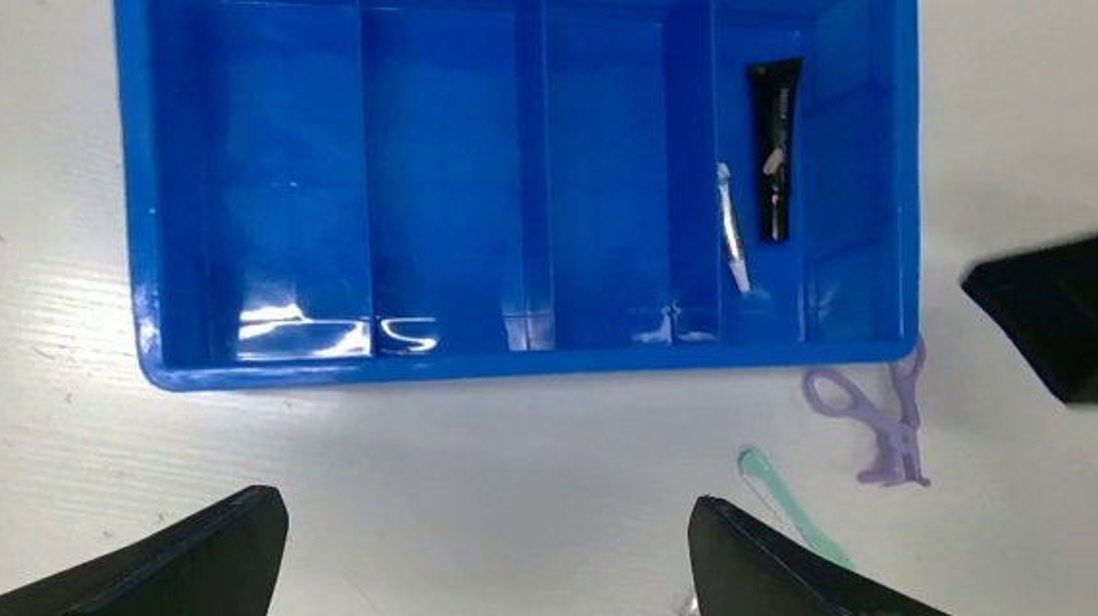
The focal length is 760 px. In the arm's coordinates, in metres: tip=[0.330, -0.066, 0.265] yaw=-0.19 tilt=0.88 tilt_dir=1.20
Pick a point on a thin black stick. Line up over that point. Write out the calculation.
Thin black stick: pixel (775, 143)
Where the gripper would land: (400, 445)
Error right in the picture ≈ 0.199 m
Error up in the picture ≈ 0.165 m
Picture right, in the arm's axes = (cos(yaw), sin(yaw)) = (cos(-0.19), sin(-0.19)) = (0.982, -0.189)
Picture up, in the arm's axes = (-sin(yaw), cos(yaw)) = (0.189, 0.982)
Move = error right * picture right + error up * picture up = 0.199 * (0.982, -0.189) + 0.165 * (0.189, 0.982) = (0.227, 0.124) m
Goal = tip + move = (0.330, -0.066) + (0.227, 0.124) = (0.557, 0.058) m
Length of the move = sqrt(0.227^2 + 0.124^2) = 0.259 m
Lined up to begin with (within 0.02 m)? 0.259 >= 0.02, so no
